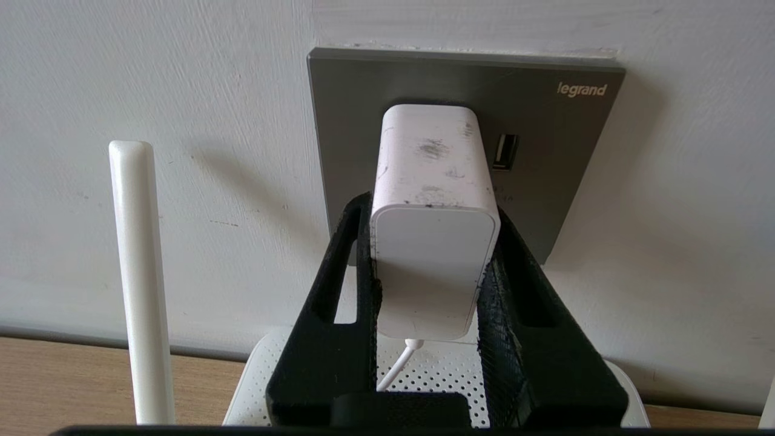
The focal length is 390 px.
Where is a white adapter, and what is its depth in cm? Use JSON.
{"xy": [432, 241], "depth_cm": 9.7}
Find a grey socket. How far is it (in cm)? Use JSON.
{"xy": [545, 152], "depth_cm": 13.5}
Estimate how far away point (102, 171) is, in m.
0.175
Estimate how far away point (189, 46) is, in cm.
13.6
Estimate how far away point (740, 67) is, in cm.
13.1
